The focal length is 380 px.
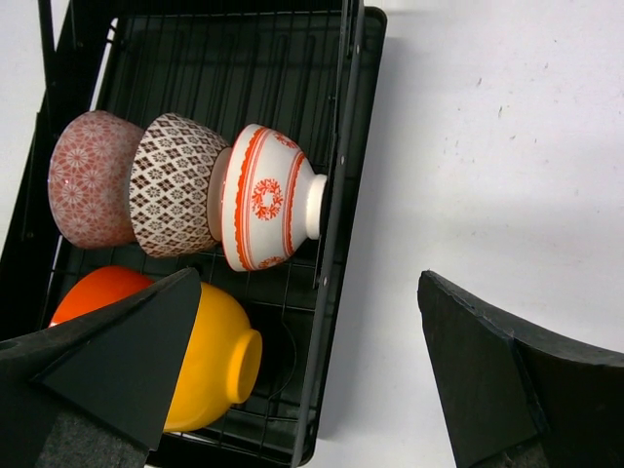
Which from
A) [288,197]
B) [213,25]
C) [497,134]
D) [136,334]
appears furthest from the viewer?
[213,25]

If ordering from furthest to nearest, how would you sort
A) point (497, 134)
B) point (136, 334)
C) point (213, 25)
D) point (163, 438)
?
point (213, 25) > point (497, 134) > point (163, 438) > point (136, 334)

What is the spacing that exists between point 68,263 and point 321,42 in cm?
34.3

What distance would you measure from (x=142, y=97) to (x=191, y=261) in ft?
0.637

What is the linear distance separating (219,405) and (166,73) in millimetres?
345

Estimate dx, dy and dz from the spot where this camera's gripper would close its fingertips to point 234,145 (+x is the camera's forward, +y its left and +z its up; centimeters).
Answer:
(10.7, 5.2, 7.6)

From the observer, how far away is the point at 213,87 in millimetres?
403

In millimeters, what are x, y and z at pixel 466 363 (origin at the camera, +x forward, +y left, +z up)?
(99, -38, -34)

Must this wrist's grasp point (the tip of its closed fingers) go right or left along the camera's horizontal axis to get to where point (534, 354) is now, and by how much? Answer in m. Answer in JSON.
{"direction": "right", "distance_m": 0.045}

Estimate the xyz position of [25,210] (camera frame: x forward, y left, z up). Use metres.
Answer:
(0.339, 0.263, 0.020)

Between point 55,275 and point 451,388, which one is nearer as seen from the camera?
point 451,388

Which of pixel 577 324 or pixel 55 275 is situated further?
pixel 55 275

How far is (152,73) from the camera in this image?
42.0 cm

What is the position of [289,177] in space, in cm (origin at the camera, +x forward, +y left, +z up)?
(26.1, 2.1, 3.7)

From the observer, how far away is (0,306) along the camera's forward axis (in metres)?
0.329

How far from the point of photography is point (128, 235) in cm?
31.0

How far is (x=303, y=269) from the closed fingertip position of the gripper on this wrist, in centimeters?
20.8

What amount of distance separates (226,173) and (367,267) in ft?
0.578

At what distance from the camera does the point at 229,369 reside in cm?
26.2

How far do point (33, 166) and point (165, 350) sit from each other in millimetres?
321

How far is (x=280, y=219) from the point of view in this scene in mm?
259

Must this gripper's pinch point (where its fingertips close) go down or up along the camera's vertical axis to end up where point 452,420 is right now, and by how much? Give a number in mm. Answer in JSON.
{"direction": "down", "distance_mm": 35}

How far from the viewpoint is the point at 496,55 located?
378mm

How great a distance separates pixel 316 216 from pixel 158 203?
0.108 metres

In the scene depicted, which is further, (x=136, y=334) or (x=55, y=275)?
(x=55, y=275)

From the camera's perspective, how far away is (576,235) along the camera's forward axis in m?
0.339

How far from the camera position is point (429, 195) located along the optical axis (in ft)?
1.214
